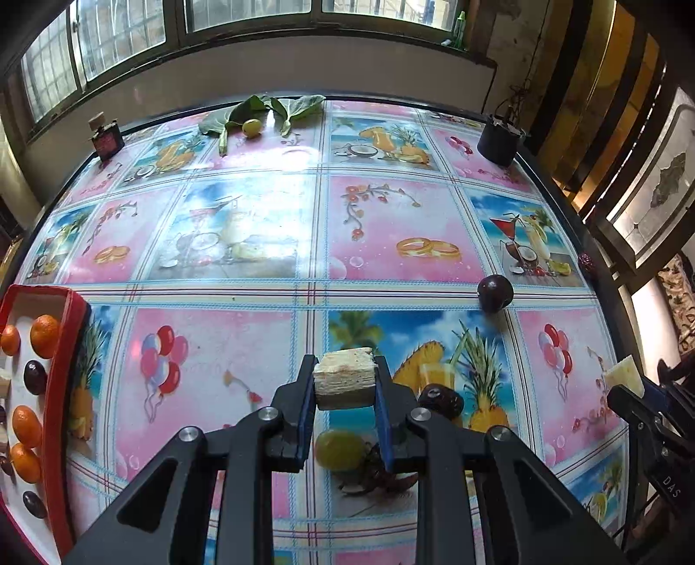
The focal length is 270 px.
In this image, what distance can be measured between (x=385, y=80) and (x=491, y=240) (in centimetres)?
105.4

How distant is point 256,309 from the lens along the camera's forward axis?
0.168 metres

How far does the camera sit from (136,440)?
11.3cm

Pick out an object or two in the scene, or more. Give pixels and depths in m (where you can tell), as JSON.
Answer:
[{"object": "dark plum", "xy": [495, 291], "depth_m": 0.164}, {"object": "dark date", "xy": [440, 399], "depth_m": 0.131}, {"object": "green grape", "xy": [339, 450], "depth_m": 0.113}, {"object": "red tray", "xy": [64, 347]}, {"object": "glossy patterned cloth", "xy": [260, 244], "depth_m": 0.196}, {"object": "small yellow-green fruit", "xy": [252, 127], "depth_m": 0.278}]

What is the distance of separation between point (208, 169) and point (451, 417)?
12.65 inches

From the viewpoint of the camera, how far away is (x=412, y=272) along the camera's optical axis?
0.193 m

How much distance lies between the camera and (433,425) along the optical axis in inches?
2.89

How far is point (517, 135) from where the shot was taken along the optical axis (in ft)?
0.856

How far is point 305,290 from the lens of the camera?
0.179 meters

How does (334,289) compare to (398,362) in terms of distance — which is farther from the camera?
(334,289)

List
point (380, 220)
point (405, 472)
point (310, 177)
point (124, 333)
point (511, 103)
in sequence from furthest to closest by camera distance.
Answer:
point (511, 103) → point (310, 177) → point (380, 220) → point (124, 333) → point (405, 472)

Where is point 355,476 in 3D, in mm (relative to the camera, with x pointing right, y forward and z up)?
(6, 121, -100)

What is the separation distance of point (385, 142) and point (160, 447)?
0.374 meters

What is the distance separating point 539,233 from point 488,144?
153 mm

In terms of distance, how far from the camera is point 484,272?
199 millimetres

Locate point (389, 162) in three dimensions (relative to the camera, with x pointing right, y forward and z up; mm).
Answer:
(49, 268, 144)

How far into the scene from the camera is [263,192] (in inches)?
9.00

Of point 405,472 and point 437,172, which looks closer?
point 405,472
